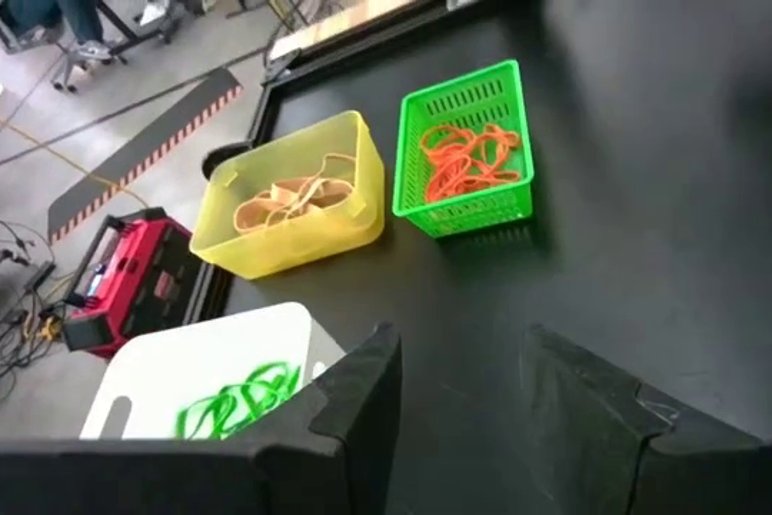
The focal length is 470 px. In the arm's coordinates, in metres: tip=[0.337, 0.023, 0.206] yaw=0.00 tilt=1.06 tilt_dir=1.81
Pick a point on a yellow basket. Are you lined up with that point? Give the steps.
Yellow basket: pixel (319, 235)
Going straight down, the gripper lands at: (584, 503)
Error right in the picture ≈ -0.184 m
Error up in the picture ≈ 0.230 m
Picture right, in the arm's axes = (cos(yaw), sin(yaw)) = (cos(0.00), sin(0.00)) = (1.000, 0.000)
Picture up, in the arm's axes = (-sin(yaw), cos(yaw)) = (0.000, 1.000)
Move = error right × picture right + error up × picture up = -0.184 × (1.000, 0.000) + 0.230 × (0.000, 1.000) = (-0.184, 0.230) m
New position = tip + move = (0.337, 0.023) + (-0.184, 0.230) = (0.153, 0.253) m
Distance to move = √((-0.184)² + 0.230²) = 0.295 m
Lined up (within 0.02 m)? 0.295 ≥ 0.02, so no
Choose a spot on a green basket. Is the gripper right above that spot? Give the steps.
Green basket: pixel (478, 99)
Going straight down, the gripper lands at: (584, 503)
Error right in the picture ≈ -0.020 m
Error up in the picture ≈ 0.344 m
Picture right, in the arm's axes = (cos(yaw), sin(yaw)) = (cos(0.00), sin(0.00)) = (1.000, 0.000)
Picture up, in the arm's axes = (-sin(yaw), cos(yaw)) = (0.000, 1.000)
Move = error right × picture right + error up × picture up = -0.020 × (1.000, 0.000) + 0.344 × (0.000, 1.000) = (-0.020, 0.344) m
New position = tip + move = (0.337, 0.023) + (-0.020, 0.344) = (0.317, 0.367) m
Distance to move = √((-0.020)² + 0.344²) = 0.345 m
Lined up (within 0.02 m)? 0.345 ≥ 0.02, so no
